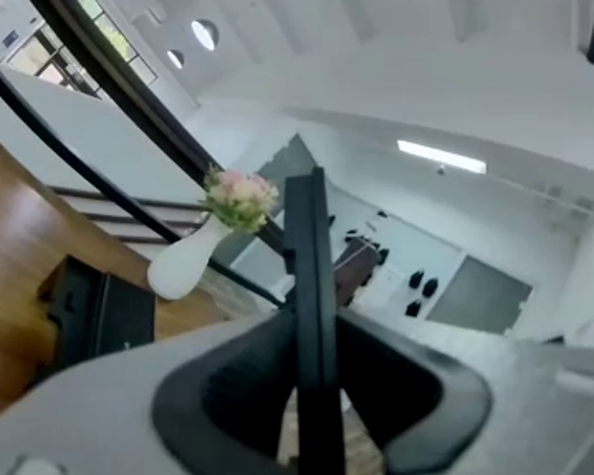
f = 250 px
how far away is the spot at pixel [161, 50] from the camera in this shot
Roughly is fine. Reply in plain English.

From where the picture was taken, the spot at pixel [161, 50] is about 454cm away.

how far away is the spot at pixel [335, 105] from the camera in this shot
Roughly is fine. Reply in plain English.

From where the picture was taken, the spot at pixel [335, 105] is about 243cm away.

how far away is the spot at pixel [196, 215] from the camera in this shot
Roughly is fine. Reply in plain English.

From where the picture was taken, the spot at pixel [196, 215] is about 242cm away.

